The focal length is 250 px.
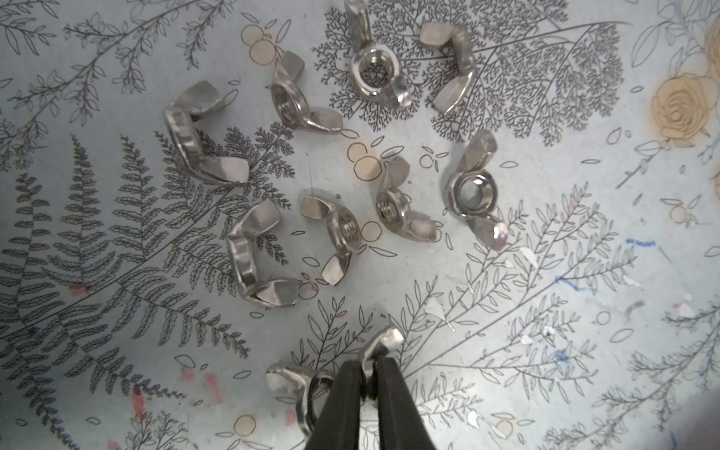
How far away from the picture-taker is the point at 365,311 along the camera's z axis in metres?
0.103

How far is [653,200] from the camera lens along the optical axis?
4.35 inches

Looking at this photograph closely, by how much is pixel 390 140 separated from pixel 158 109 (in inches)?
3.58

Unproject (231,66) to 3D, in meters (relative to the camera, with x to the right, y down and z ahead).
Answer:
(-0.052, -0.059, 0.099)

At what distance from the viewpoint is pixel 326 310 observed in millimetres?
102

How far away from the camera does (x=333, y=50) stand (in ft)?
0.333

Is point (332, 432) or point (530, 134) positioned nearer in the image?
point (332, 432)

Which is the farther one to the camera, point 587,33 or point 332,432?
point 587,33

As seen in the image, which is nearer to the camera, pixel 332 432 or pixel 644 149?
pixel 332 432

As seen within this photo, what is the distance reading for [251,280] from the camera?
0.085m

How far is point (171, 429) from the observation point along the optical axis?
3.87 inches

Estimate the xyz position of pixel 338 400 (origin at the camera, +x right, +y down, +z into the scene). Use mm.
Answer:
(-7, 46, 71)

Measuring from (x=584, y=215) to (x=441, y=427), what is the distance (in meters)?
0.104

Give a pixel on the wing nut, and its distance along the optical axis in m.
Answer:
[304, 386], 0.090 m

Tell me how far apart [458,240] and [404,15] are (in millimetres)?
89

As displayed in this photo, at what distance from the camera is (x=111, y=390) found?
97 mm

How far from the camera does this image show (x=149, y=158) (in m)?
0.097

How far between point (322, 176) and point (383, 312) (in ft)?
0.188
